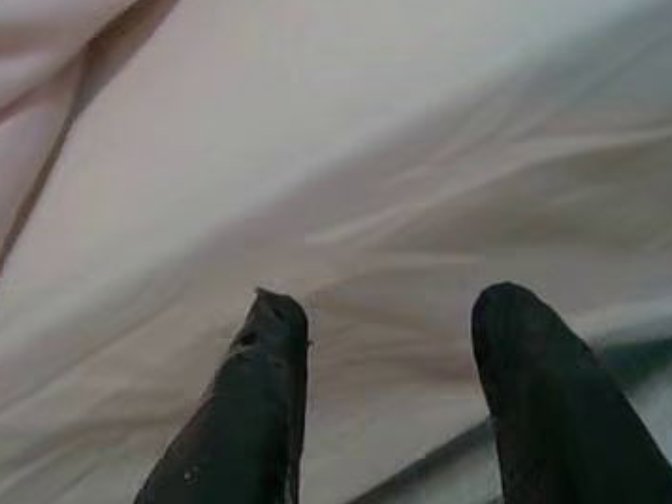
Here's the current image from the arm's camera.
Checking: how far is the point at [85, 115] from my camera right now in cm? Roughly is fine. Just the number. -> 25
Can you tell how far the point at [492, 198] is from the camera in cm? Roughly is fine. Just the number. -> 24
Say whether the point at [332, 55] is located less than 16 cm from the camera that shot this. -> Nope
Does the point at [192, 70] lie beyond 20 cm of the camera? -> Yep
